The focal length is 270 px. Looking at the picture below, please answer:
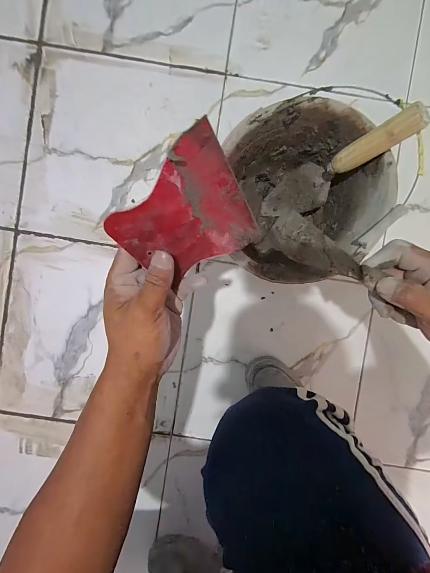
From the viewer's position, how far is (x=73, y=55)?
0.578m

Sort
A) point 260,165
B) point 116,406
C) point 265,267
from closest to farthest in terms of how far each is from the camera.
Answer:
point 116,406, point 265,267, point 260,165

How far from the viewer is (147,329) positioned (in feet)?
0.745

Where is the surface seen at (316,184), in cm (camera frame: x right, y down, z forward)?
(18.9, -19.0, 50.8)

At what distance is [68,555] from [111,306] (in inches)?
7.76

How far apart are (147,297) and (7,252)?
21.32 inches

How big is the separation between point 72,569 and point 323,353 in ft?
1.764

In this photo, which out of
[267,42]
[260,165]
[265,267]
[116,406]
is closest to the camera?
[116,406]

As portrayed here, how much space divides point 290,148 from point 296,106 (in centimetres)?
9.2

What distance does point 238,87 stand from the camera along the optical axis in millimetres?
594

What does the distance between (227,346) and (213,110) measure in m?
0.522

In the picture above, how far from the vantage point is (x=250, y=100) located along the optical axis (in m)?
0.594

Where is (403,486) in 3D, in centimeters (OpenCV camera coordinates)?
(42.3, 45.1, 61.3)

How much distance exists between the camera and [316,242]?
25.3 cm

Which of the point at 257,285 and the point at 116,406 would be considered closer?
the point at 116,406

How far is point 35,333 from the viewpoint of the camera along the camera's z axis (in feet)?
1.995

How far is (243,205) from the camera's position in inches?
10.01

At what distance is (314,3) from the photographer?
598mm

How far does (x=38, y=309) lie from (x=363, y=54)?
900 mm

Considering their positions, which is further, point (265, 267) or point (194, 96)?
point (194, 96)

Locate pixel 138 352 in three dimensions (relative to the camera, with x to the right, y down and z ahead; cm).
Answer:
(-6.5, 5.6, 23.1)

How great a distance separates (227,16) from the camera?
23.29 inches
